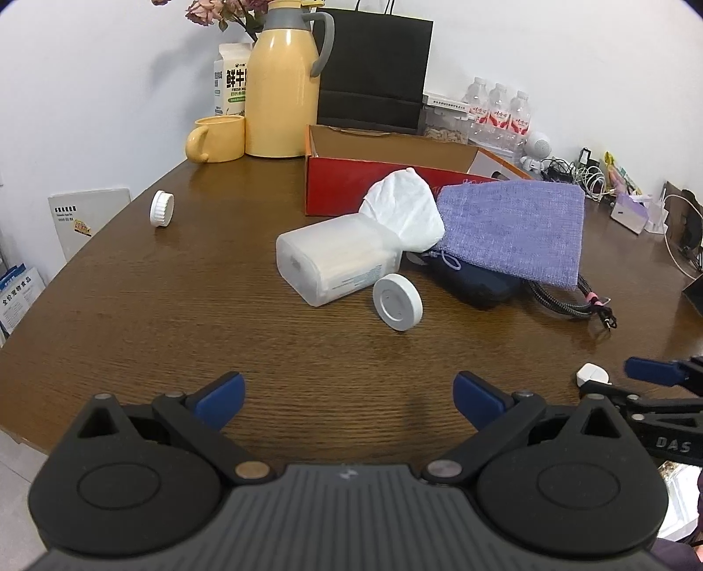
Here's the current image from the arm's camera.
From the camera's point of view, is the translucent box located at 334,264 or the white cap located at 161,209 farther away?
The white cap
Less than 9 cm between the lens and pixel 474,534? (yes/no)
Yes
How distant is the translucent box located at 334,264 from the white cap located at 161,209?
About 20.9 cm
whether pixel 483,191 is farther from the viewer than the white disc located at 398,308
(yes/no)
Yes
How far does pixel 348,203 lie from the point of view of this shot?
About 36.5 cm
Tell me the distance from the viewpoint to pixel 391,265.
About 26.5 cm
